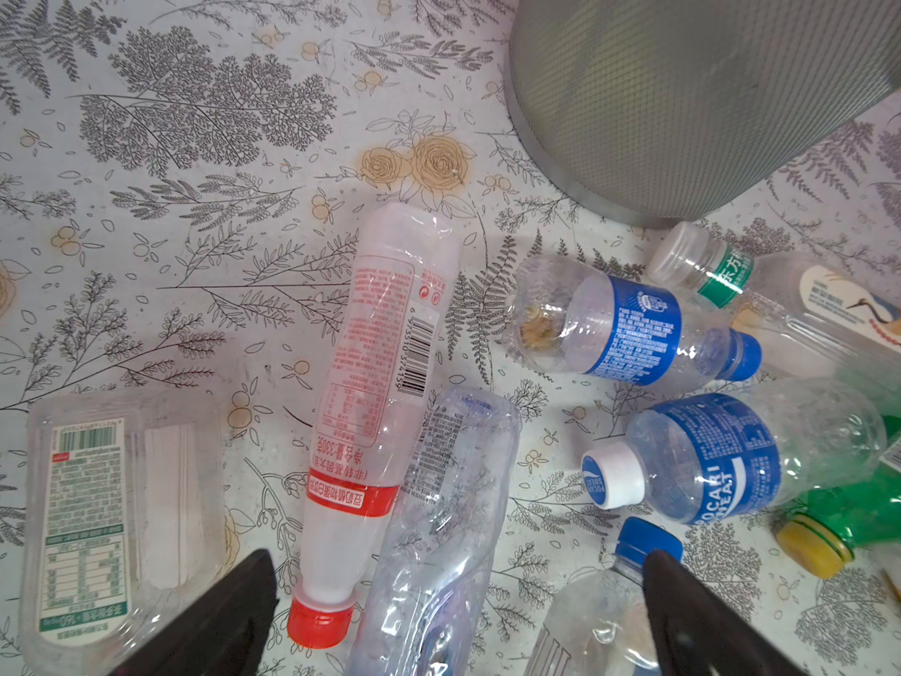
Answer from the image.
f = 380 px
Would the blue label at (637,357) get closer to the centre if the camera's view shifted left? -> no
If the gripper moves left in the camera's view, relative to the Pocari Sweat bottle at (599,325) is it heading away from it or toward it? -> away from it
